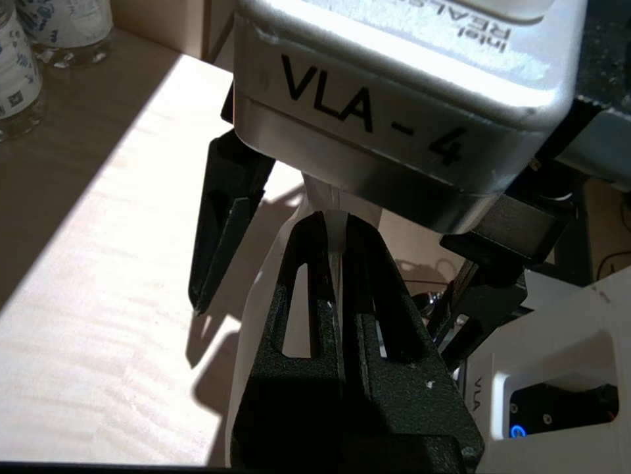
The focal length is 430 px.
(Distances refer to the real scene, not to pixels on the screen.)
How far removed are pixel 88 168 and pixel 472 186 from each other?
27.6cm

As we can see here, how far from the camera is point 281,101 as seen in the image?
0.08m

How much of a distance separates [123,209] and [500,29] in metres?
0.26

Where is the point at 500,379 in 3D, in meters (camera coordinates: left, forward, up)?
(-0.169, 0.397, -0.131)

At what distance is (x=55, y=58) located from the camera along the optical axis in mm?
308

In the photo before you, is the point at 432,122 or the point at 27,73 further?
the point at 27,73

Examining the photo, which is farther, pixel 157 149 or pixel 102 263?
pixel 157 149

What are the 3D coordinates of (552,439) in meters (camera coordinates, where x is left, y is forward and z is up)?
(-0.167, 0.305, -0.143)

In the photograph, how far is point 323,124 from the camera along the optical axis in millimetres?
83

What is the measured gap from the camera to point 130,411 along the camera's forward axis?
22.4 cm

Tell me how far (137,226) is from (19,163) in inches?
3.48

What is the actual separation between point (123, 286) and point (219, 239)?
121mm

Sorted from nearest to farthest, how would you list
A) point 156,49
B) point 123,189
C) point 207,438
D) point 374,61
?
point 374,61 → point 207,438 → point 123,189 → point 156,49

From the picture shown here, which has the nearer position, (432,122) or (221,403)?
(432,122)

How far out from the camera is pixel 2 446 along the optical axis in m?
0.20

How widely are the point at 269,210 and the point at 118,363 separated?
0.14 metres

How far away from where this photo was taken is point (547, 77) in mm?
74

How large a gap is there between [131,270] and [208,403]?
9.3 centimetres

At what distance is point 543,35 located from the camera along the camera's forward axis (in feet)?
0.26

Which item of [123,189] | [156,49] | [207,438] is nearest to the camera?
[207,438]

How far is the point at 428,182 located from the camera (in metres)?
0.09

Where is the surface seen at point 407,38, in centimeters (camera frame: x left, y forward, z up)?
(-1.5, 7.3, 3.3)

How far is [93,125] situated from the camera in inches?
11.83
